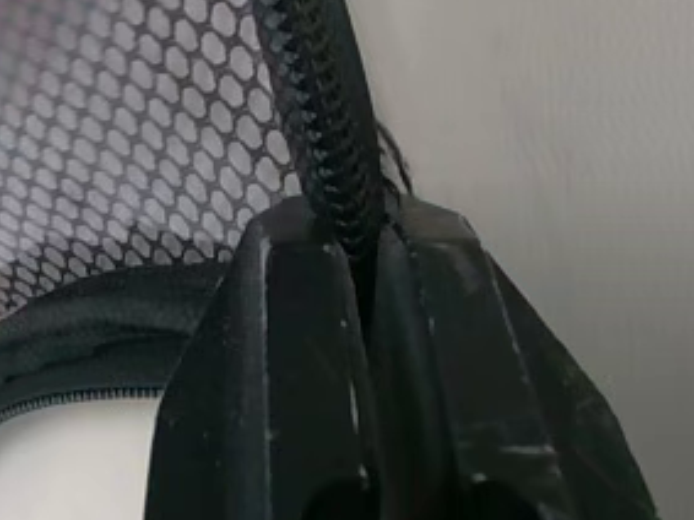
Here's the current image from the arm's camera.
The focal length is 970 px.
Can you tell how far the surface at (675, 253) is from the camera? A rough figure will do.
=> Maybe 95 mm.
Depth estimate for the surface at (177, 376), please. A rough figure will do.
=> The depth is 71 mm.
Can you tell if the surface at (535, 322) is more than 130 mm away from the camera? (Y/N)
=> N
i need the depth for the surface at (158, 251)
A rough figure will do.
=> Roughly 121 mm from the viewpoint.
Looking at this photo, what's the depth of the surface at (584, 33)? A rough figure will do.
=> Around 96 mm.
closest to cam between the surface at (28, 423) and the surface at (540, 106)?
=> The surface at (540, 106) is nearer the lens.
